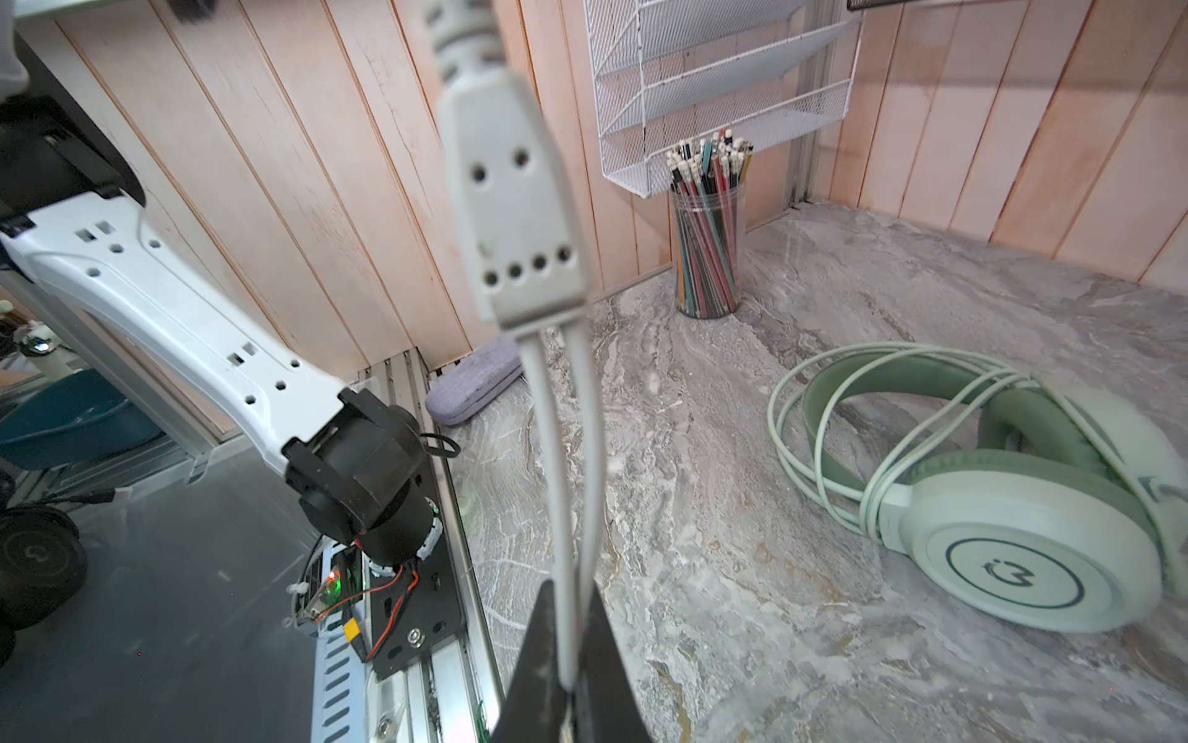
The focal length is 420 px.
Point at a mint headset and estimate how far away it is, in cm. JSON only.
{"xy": [1041, 522], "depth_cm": 20.4}
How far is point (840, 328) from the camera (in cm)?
46.9
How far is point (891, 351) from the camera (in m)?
0.351
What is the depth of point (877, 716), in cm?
23.5
